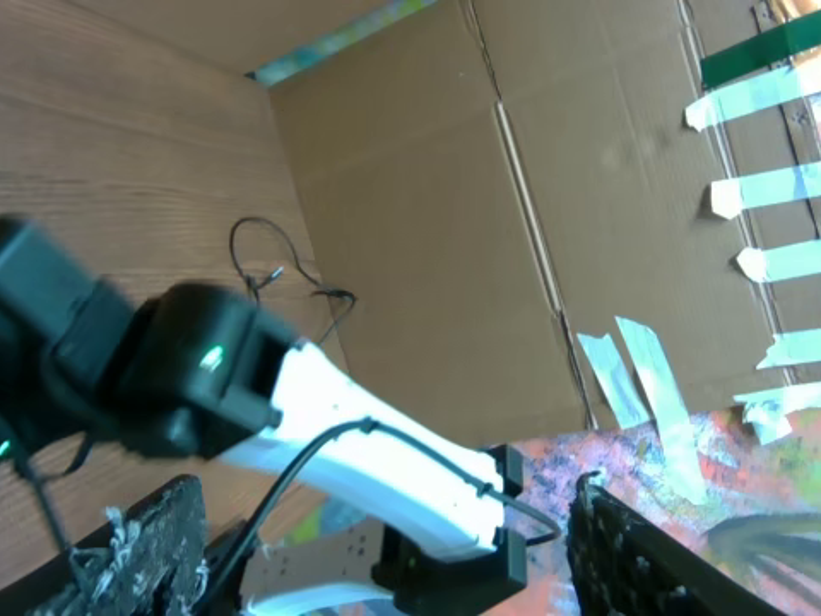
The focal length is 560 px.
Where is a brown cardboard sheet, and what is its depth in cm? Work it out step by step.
Location: (452, 341)
Endpoints: (321, 269), (520, 213)
Size in the image = sqrt((520 - 321)**2 + (269 - 213)**2) = 207 px
Physical size ~ 41.7 cm
Distance = focal length * physical size / size in the image = 560 * 41.7 / 207 = 112.8 cm
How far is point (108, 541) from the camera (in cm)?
6.8
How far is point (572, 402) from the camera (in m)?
1.000
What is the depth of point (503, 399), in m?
1.048
